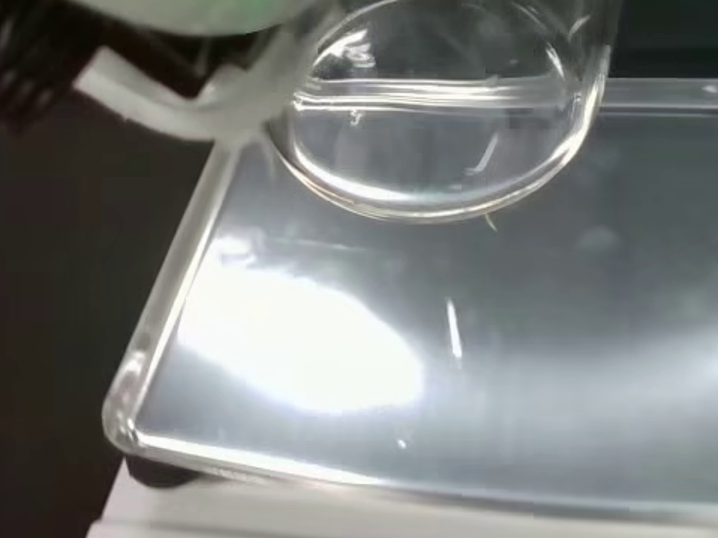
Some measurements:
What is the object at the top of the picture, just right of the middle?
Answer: It is a clear, see-through container with a round base.
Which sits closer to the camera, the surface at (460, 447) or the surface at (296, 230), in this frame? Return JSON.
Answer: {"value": "surface at (460, 447)"}
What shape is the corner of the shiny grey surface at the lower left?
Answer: The corner is rounded.
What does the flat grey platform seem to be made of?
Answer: Its top seems to be made of shiny metal.
